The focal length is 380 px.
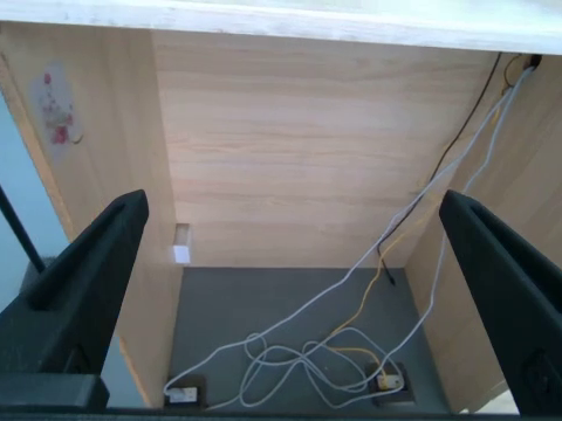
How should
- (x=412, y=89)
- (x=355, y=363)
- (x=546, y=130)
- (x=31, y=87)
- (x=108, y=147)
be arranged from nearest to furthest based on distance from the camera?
(x=31, y=87), (x=108, y=147), (x=546, y=130), (x=412, y=89), (x=355, y=363)

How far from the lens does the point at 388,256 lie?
50.41 inches

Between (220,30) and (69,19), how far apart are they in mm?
92

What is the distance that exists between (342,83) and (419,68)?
0.160 metres

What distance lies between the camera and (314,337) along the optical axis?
113.7cm

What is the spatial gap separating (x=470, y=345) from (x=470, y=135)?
511 millimetres

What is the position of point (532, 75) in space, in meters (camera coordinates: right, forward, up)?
(0.497, 0.813, 0.267)

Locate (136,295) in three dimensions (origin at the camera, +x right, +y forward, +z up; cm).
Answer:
(-25.2, 68.3, -15.0)

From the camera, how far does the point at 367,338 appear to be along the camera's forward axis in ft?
3.778

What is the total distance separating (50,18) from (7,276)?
3.880ft

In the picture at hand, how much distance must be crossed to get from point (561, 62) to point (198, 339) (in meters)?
1.032

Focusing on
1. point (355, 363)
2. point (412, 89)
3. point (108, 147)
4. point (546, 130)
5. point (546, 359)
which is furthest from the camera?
point (355, 363)

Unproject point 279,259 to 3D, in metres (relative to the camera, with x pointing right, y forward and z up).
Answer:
(-0.005, 1.258, -0.158)

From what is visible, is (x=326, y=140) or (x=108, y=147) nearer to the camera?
(x=108, y=147)

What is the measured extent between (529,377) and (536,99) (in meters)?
0.873

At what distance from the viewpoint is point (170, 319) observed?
1037 mm

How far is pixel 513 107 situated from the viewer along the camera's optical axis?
862mm

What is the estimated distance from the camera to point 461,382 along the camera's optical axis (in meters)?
1.015

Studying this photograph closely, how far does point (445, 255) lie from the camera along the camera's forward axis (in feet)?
3.605

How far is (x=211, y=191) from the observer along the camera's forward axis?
3.388ft

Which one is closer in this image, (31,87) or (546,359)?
(546,359)

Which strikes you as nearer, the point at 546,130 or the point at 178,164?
the point at 546,130

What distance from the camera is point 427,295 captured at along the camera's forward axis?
1.181 metres
